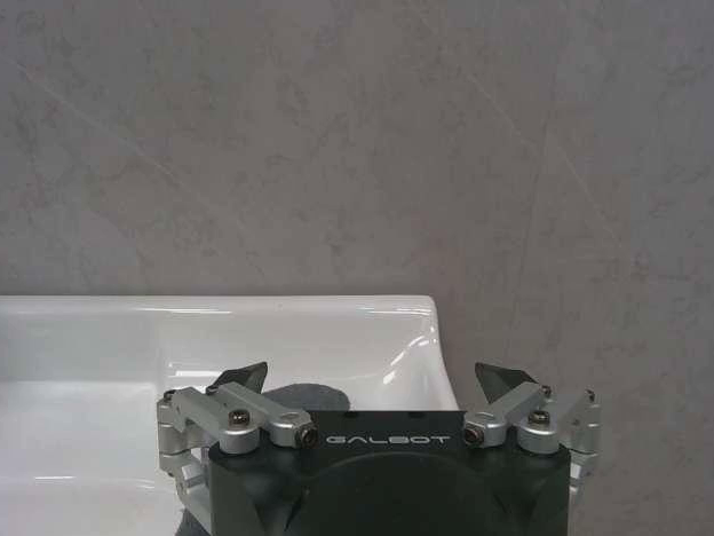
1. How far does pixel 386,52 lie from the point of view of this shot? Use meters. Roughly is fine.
It's about 0.30 meters away.
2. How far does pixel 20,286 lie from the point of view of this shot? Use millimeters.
Roughly 357 millimeters from the viewpoint.
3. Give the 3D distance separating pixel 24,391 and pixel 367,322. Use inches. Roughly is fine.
It's about 11 inches.
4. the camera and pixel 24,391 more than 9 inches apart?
Yes
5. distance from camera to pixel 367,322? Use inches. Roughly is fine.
Its depth is about 14 inches.
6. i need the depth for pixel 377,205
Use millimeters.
344 millimeters from the camera.
